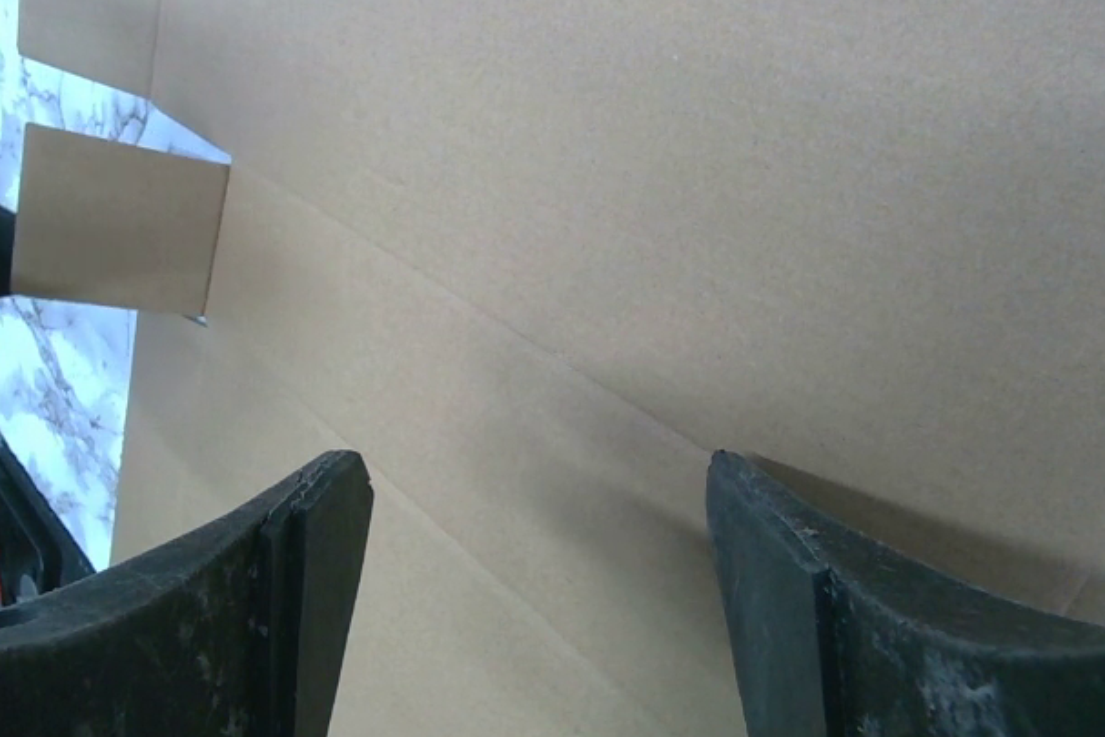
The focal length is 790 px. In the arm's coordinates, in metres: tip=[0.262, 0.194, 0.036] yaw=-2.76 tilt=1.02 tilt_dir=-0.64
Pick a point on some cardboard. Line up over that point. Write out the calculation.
Cardboard: at (807, 199)
Spot straight below the gripper: (618, 450)
Offset right in the image ≈ 0.042 m
Offset up in the image ≈ 0.049 m
Image right, in the arm's axes = (cos(yaw), sin(yaw)) = (cos(-2.76), sin(-2.76)) = (-0.928, -0.372)
Image up, in the arm's axes = (-sin(yaw), cos(yaw)) = (0.372, -0.928)
Move = offset right × image right + offset up × image up = 0.042 × (-0.928, -0.372) + 0.049 × (0.372, -0.928) = (-0.021, -0.061) m
New position = tip + move = (0.262, 0.194) + (-0.021, -0.061) = (0.241, 0.133) m
Length of the move = √((-0.021)² + (-0.061)²) = 0.065 m
Lined up to begin with (within 0.02 m)? 0.065 ≥ 0.02, so no
